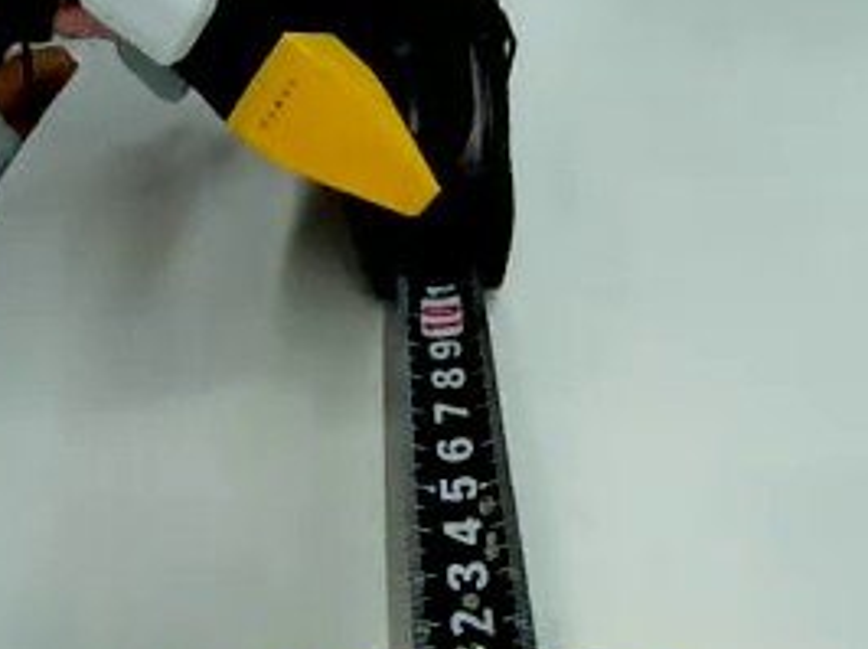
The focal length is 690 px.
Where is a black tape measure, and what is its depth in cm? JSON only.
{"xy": [465, 569], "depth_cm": 12.2}
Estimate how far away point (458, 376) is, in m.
0.159
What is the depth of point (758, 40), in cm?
31.2
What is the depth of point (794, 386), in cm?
17.9
